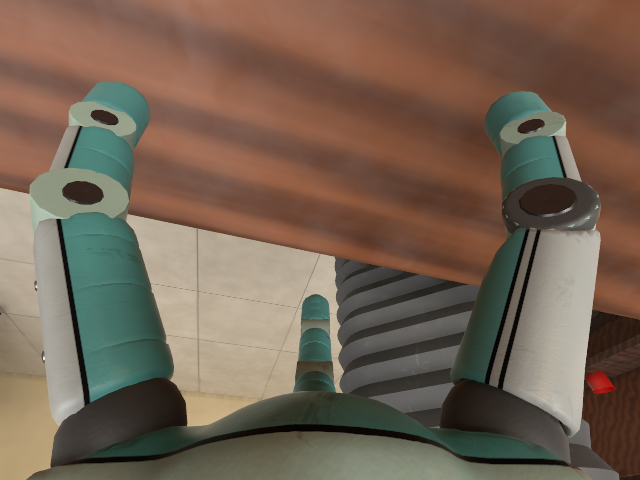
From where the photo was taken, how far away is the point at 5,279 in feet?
5.42

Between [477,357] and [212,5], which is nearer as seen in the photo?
[477,357]

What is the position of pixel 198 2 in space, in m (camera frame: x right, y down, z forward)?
(-0.059, -0.116, 0.138)

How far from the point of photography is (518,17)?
0.463ft

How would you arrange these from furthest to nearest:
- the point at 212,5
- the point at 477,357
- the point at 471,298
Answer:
the point at 471,298
the point at 212,5
the point at 477,357

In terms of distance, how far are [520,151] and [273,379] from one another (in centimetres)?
290.9

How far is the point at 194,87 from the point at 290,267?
55.96 inches

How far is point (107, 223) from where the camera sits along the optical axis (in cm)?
6.2

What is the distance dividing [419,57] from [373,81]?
2.6 centimetres

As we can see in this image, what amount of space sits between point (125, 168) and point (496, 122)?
0.391 feet

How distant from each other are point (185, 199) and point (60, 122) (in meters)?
0.08

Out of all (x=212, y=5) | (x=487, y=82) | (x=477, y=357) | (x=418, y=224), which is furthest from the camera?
(x=418, y=224)

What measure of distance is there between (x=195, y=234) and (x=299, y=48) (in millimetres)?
1390

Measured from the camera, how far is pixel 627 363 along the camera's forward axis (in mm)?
1534

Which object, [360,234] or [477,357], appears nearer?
[477,357]

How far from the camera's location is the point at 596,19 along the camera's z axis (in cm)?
14.1

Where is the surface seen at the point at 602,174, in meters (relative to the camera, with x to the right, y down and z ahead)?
(0.200, -0.046, 0.200)

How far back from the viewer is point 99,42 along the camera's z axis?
0.15m

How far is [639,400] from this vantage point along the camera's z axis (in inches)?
60.37

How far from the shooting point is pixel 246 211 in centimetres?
22.4

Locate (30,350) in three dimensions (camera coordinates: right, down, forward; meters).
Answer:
(-2.314, 0.883, 2.262)

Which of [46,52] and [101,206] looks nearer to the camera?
[101,206]

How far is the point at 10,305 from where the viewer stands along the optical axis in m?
1.83
